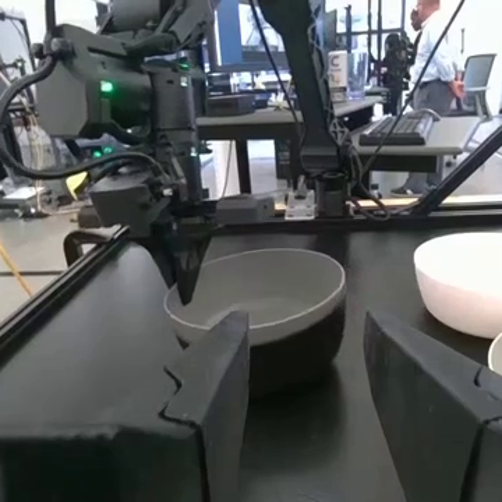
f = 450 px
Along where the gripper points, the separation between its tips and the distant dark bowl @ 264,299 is 32.7 centimeters.
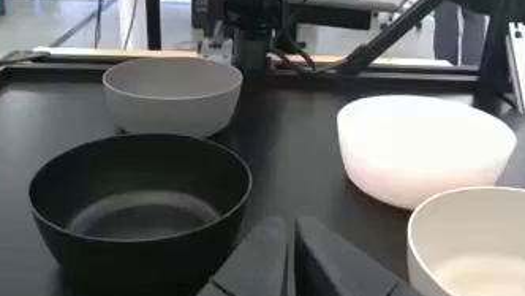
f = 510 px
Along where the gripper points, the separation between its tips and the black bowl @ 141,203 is 30.9 centimeters.
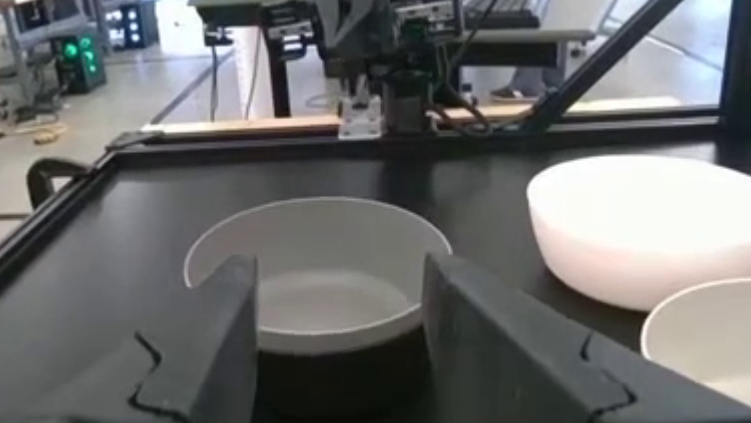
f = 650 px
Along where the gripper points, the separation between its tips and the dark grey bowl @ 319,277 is 31.3 centimeters.
